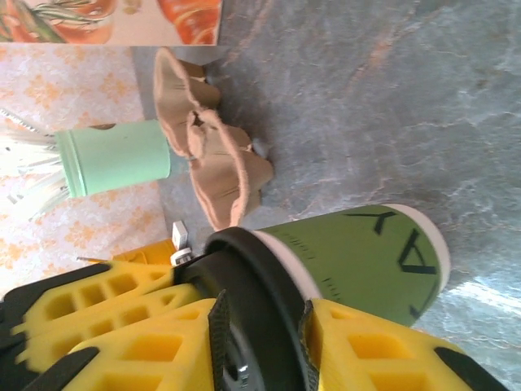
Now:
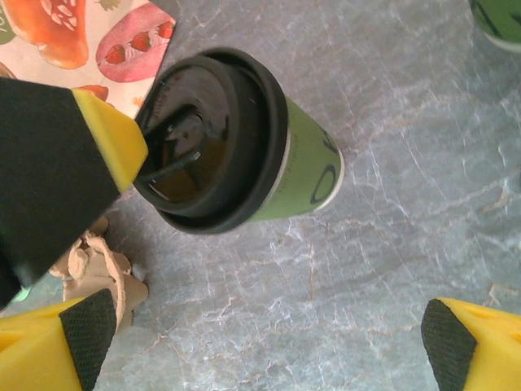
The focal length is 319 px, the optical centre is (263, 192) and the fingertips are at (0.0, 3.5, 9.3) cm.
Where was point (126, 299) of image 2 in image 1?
[249, 180]
